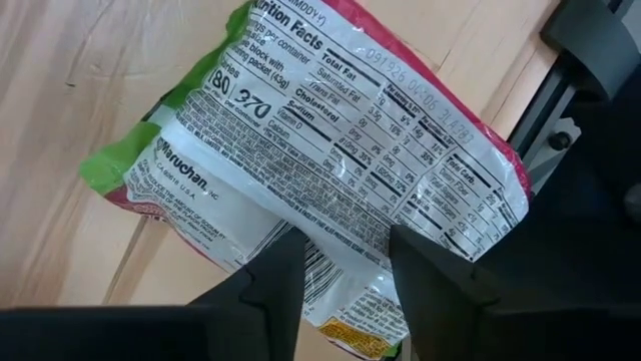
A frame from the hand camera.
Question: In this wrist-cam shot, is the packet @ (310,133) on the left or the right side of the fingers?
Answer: left

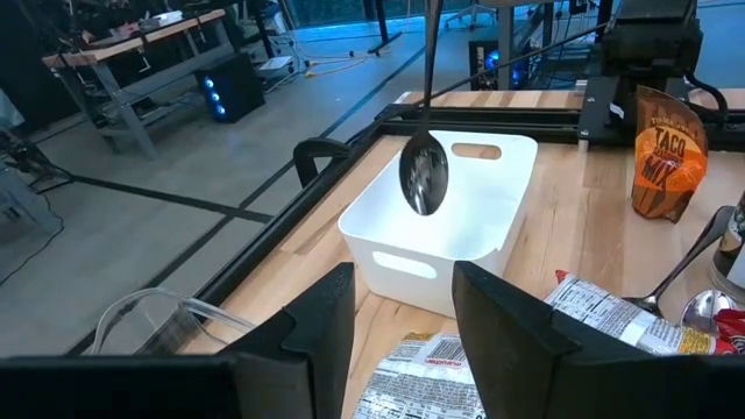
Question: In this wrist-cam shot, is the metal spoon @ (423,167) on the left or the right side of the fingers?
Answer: right

